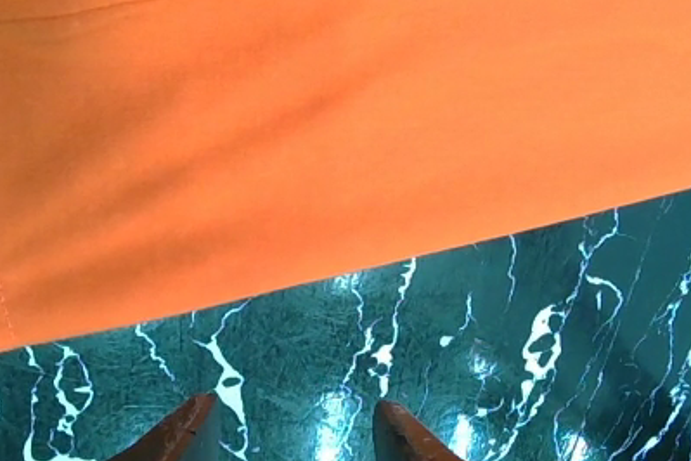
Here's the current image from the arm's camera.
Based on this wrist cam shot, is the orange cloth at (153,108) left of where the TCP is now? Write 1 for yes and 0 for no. 1
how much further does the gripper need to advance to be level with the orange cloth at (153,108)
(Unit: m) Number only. 0.08
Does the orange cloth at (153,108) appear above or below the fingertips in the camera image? above
